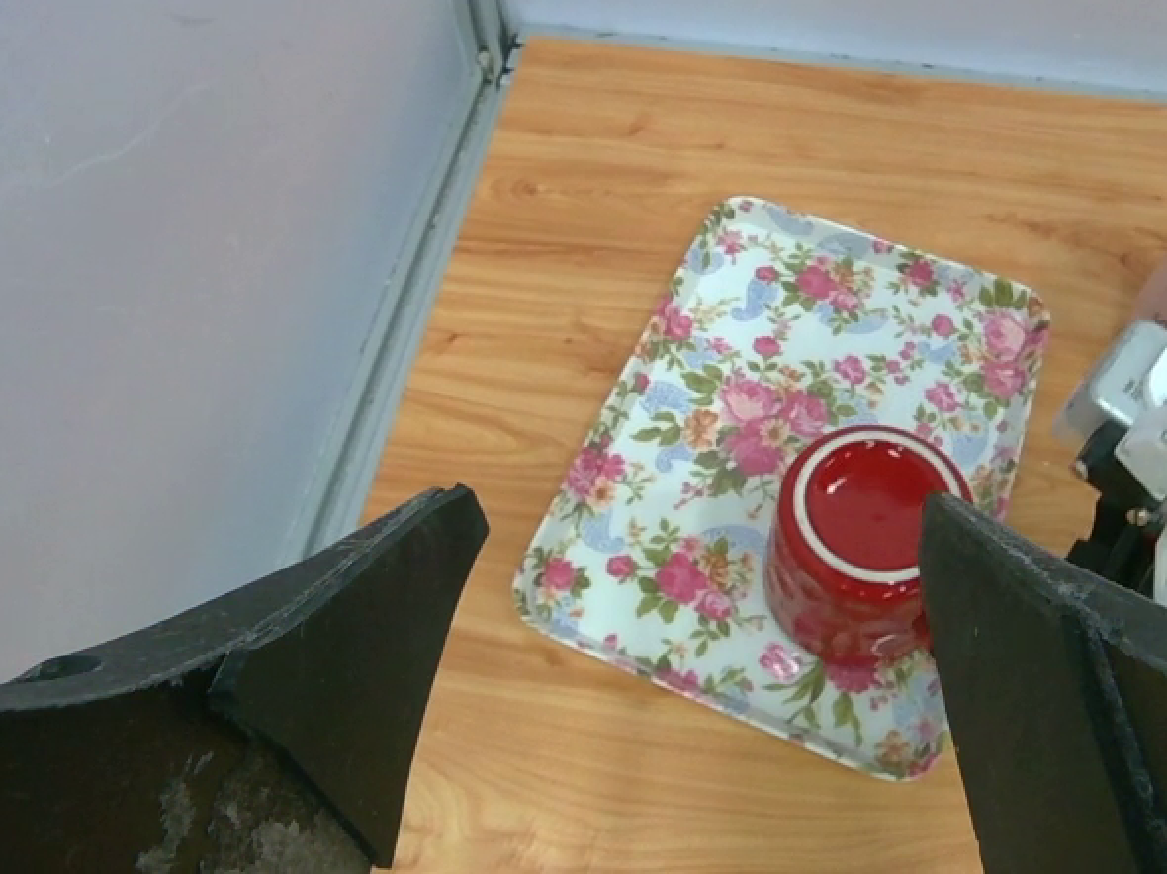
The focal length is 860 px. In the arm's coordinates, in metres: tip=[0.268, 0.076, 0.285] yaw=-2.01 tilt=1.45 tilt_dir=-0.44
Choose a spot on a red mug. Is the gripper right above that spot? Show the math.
Red mug: pixel (839, 578)
Where the gripper would land: (688, 772)
Error right in the picture: about 0.059 m
Error up in the picture: about 0.058 m
Picture right, in the arm's axes = (cos(yaw), sin(yaw)) = (cos(-2.01), sin(-2.01)) = (-0.425, -0.905)
Picture up, in the arm's axes = (-sin(yaw), cos(yaw)) = (0.905, -0.425)
Move = error right * picture right + error up * picture up = 0.059 * (-0.425, -0.905) + 0.058 * (0.905, -0.425) = (0.027, -0.078) m
Target = tip + move = (0.268, 0.076) + (0.027, -0.078) = (0.295, -0.002) m
Distance to move = sqrt(0.027^2 + (-0.078)^2) = 0.083 m
Lined up (within 0.02 m)? 0.083 >= 0.02, so no
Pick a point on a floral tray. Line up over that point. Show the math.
Floral tray: pixel (823, 331)
Where the gripper would land: (688, 772)
Error right in the picture: about 0.076 m
Error up in the picture: about 0.240 m
Picture right, in the arm's axes = (cos(yaw), sin(yaw)) = (cos(-2.01), sin(-2.01)) = (-0.425, -0.905)
Picture up, in the arm's axes = (-sin(yaw), cos(yaw)) = (0.905, -0.425)
Move = error right * picture right + error up * picture up = 0.076 * (-0.425, -0.905) + 0.240 * (0.905, -0.425) = (0.185, -0.171) m
Target = tip + move = (0.268, 0.076) + (0.185, -0.171) = (0.453, -0.095) m
Distance to move = sqrt(0.185^2 + (-0.171)^2) = 0.252 m
Lined up before moving (within 0.02 m)? 0.252 >= 0.02, so no
